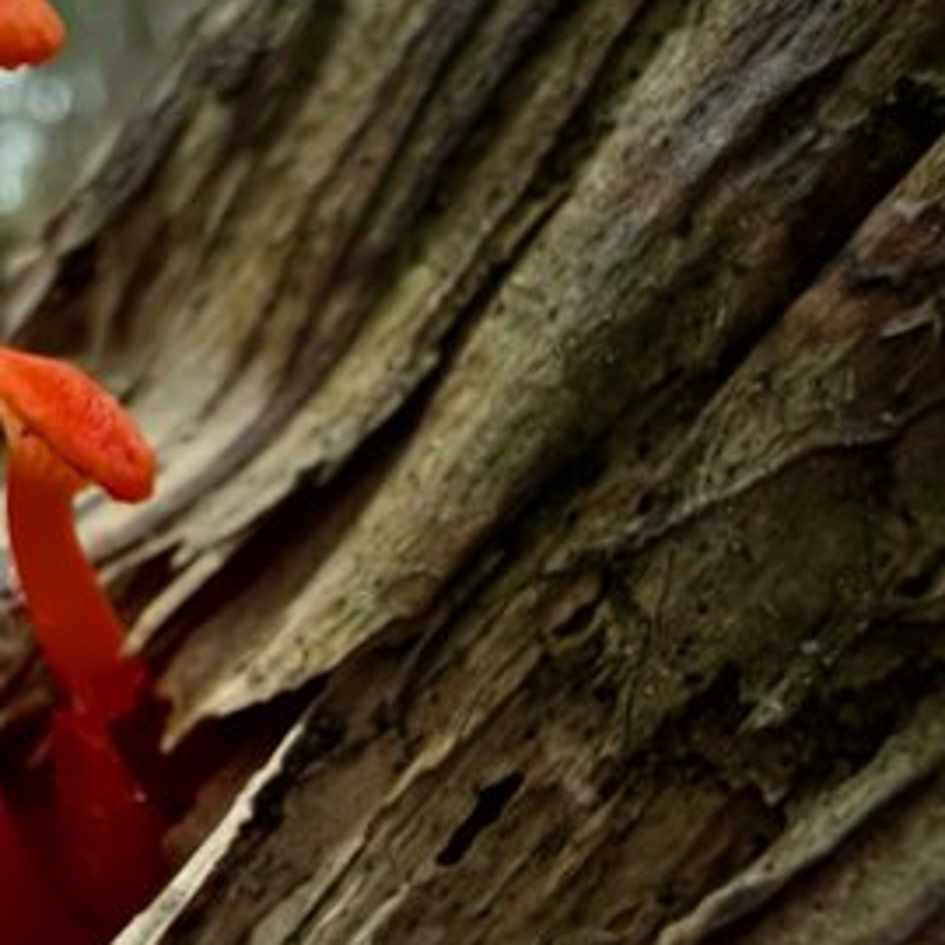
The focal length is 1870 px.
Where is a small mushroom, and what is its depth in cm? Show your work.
Position in the image: (78, 621)
Edge pixels: (43, 355), (113, 929)
Span in the image = √((113 - 43)² + (929 - 355)²) = 578 px
Actual span ≈ 3.2 cm
Depth = focal length × actual span / span in the image = 1870 × 3.2 / 578 = 10.4 cm
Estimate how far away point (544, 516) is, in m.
0.092
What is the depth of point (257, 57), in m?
0.131
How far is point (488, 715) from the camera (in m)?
0.089
